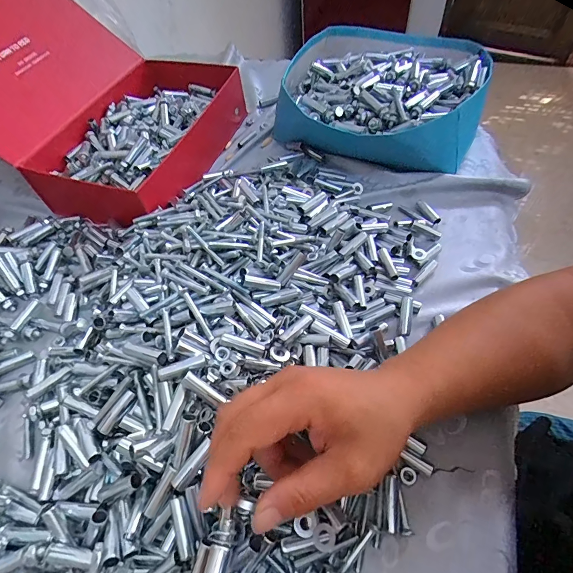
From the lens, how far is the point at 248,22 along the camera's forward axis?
1.055 meters

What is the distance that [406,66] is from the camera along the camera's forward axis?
50.4 cm

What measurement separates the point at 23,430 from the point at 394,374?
0.338 meters

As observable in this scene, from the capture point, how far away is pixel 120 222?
0.461m

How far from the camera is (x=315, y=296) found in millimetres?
373

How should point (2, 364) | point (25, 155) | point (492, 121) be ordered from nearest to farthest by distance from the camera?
point (2, 364)
point (25, 155)
point (492, 121)

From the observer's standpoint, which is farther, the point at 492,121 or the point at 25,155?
the point at 492,121

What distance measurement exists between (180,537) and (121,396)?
0.386 ft

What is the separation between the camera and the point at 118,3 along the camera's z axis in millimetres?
1018

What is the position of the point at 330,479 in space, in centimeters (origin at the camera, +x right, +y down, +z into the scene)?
(2.4, 10.8, 19.7)

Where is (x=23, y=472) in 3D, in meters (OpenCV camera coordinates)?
(-0.229, 0.162, 0.308)

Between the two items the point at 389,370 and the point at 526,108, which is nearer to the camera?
the point at 389,370

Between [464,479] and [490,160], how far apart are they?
424 millimetres

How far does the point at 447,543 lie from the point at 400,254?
273mm

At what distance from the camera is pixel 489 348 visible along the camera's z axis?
0.270 metres

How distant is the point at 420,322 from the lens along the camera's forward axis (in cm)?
36.8

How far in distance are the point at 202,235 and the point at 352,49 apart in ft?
1.469

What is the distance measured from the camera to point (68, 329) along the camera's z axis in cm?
37.3

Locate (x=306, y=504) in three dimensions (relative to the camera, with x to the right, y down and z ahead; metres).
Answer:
(0.011, 0.121, 0.196)

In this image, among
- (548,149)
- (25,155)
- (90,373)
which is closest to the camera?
(90,373)

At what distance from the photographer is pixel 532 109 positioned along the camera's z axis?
1882mm

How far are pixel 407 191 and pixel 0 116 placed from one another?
0.530 meters

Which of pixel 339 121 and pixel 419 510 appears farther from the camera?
pixel 339 121
